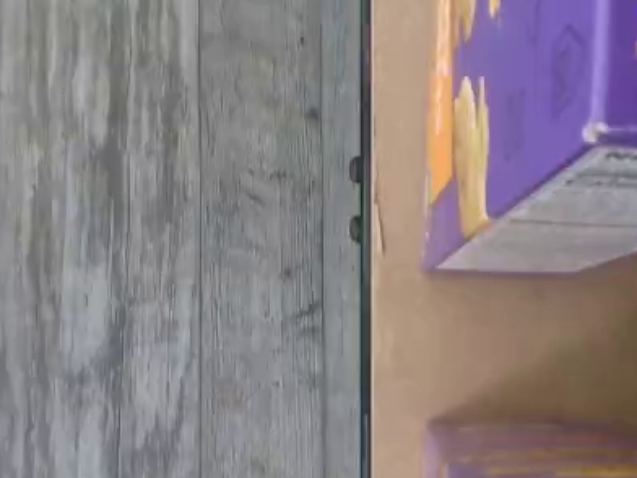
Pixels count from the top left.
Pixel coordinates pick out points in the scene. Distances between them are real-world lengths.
Pixel (x=202, y=121) and pixel (x=394, y=417) are fifteen centimetres apart.
Along the camera's viewing axis, pixel (x=101, y=26) is thirty-nine centimetres out.
From the viewpoint of this photo, pixel (x=56, y=127) is thirty-eight centimetres away.
The depth of pixel (x=205, y=454) exceeds that of pixel (x=394, y=417) by six centimetres.
The segment joining pixel (x=221, y=95) and pixel (x=101, y=26) has a length of five centimetres.
Relative to the camera, pixel (x=277, y=371) sits at a depth of thirty-seven centimetres.
The depth of pixel (x=202, y=121) is thirty-nine centimetres.
